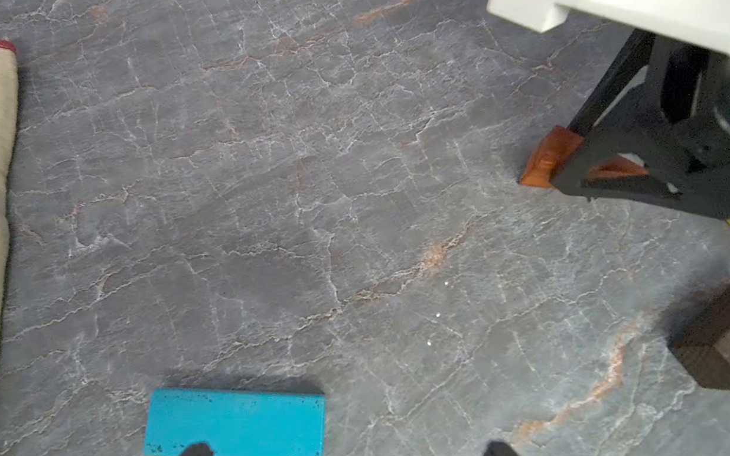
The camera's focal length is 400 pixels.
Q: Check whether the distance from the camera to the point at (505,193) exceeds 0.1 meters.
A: yes
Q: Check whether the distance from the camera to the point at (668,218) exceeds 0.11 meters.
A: yes
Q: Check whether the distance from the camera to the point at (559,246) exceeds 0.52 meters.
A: no
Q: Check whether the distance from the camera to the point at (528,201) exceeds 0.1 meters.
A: yes
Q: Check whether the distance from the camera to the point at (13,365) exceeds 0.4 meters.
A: no
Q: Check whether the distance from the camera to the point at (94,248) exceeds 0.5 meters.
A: no
